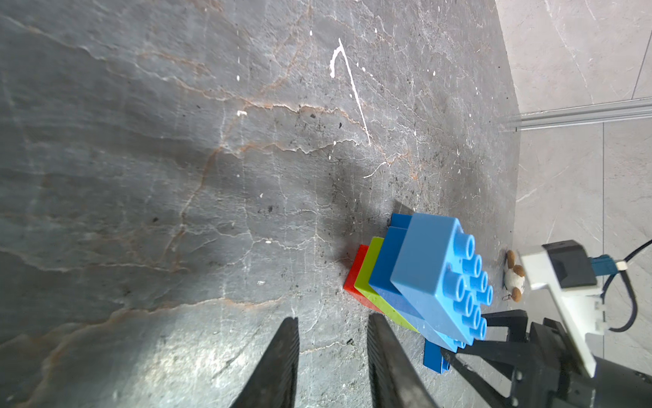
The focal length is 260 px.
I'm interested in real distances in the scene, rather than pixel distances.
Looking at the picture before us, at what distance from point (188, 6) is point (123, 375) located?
0.127m

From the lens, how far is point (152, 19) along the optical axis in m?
0.089

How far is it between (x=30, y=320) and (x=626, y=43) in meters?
0.862

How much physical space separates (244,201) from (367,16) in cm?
15.3

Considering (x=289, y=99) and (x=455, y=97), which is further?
(x=455, y=97)

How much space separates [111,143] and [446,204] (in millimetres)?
310

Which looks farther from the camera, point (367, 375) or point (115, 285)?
point (367, 375)

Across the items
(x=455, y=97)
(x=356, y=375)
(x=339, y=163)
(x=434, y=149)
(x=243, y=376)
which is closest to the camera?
(x=243, y=376)

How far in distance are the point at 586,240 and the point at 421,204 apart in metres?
0.670

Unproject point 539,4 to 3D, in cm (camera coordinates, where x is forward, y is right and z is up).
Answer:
(44.9, 40.3, 35.2)

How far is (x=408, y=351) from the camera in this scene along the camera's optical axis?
0.250 meters

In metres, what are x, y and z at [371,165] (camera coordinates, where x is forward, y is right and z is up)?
(0.189, 0.034, 0.028)

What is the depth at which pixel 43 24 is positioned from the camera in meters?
0.072

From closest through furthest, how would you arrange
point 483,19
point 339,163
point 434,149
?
point 339,163 < point 434,149 < point 483,19

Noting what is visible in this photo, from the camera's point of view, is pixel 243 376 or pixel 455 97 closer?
pixel 243 376

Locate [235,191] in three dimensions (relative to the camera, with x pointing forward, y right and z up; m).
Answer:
(0.116, -0.040, 0.006)

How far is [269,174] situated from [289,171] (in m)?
0.013

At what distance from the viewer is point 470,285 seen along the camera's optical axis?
12.0cm

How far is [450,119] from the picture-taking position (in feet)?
0.990

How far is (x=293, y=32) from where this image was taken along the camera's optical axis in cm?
13.2

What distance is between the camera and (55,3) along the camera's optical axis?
73 mm

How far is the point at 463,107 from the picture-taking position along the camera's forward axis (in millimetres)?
335

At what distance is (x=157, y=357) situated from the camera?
99 mm
